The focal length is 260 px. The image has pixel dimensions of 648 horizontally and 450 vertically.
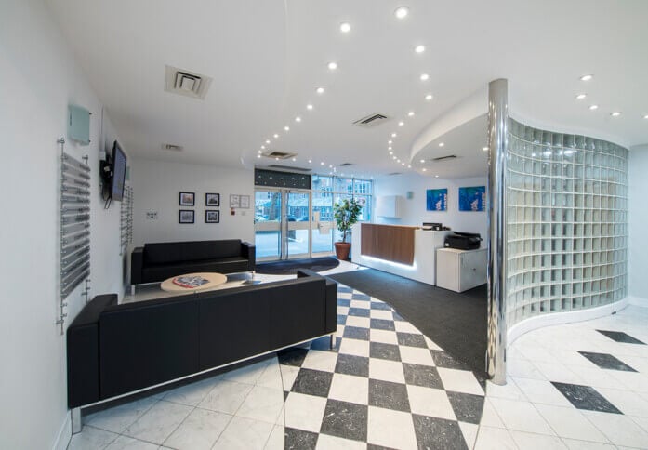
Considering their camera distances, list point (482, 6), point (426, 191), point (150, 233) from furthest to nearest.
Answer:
1. point (426, 191)
2. point (150, 233)
3. point (482, 6)

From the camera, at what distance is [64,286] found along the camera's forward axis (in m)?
1.71

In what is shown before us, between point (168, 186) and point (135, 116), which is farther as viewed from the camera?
point (168, 186)

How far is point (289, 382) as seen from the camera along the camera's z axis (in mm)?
2338

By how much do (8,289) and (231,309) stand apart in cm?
134

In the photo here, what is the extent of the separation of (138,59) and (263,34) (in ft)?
3.56

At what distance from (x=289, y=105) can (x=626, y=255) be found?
6.16m

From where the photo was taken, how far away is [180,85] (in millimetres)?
2375

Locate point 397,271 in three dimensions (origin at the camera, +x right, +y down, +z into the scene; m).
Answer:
(1.81, 1.16, 6.28)

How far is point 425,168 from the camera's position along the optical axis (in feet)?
19.6

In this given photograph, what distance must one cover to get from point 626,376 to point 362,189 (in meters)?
8.13

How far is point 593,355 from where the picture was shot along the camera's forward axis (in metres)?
2.87

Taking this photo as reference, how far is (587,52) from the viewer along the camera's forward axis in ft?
6.64

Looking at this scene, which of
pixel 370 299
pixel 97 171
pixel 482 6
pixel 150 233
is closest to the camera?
pixel 482 6

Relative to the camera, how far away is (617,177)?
4.13 m

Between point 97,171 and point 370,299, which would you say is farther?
point 370,299

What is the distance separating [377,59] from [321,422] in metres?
3.02

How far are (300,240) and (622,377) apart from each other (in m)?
7.25

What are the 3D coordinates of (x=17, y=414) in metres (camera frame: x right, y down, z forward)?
(-1.41, 0.87, 1.17)

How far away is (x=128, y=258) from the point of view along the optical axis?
521 centimetres

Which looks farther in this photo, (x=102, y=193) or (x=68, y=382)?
(x=102, y=193)

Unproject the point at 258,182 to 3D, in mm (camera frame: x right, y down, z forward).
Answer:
(-1953, -1270, 7656)

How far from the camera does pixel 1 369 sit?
3.49ft
